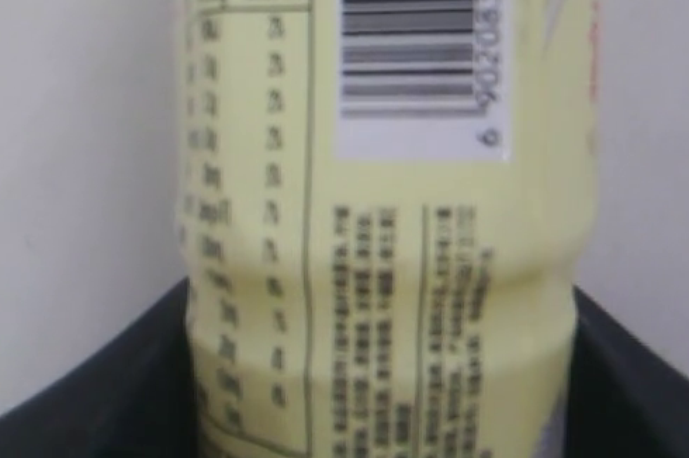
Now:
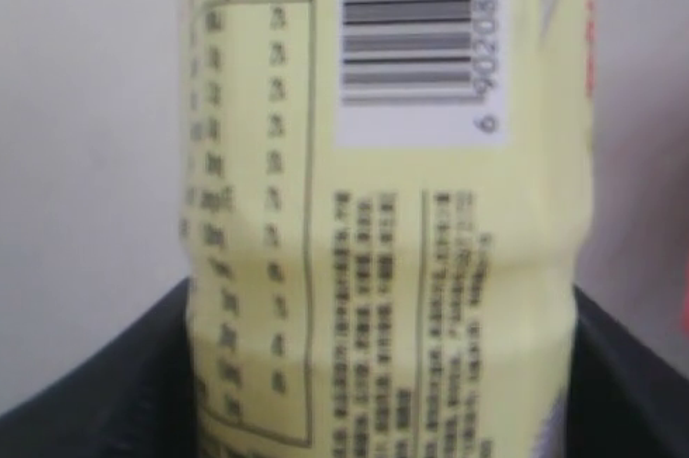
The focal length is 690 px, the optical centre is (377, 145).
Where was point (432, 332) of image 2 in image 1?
moved
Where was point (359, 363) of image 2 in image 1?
moved
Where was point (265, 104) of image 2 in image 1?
moved
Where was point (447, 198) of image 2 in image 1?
moved
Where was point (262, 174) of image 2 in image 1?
moved
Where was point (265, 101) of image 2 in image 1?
moved
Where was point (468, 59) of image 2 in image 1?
moved
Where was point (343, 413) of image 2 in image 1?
moved
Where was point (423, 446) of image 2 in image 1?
moved
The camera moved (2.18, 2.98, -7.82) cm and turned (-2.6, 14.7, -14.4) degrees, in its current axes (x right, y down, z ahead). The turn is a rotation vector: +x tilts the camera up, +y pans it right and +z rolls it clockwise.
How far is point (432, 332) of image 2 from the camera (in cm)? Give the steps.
In image 1: it moved, so can't triangulate
Depth ≈ 7.3 cm
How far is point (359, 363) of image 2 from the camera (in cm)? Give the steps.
In image 1: it moved, so can't triangulate
Depth ≈ 7.3 cm
